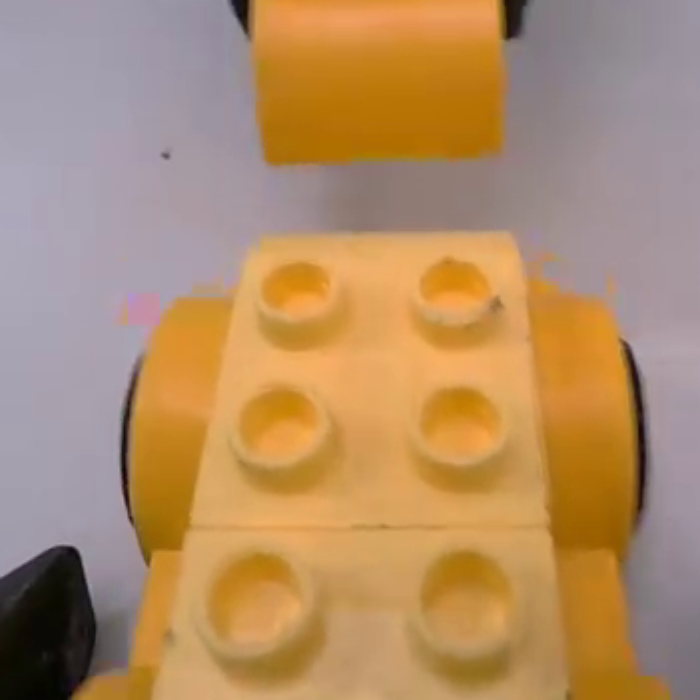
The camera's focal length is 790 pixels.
If a curtain were drawn across the photo starting from the right edge, would the studs at (461, 427) be hidden before the centre is?
[A] no
[B] yes
Answer:
B
Which would a lidar pulse from the camera bounce back from later: the yellow car at (363, 493) or the yellow block at (379, 62)?
[A] the yellow block
[B] the yellow car
Answer:
A
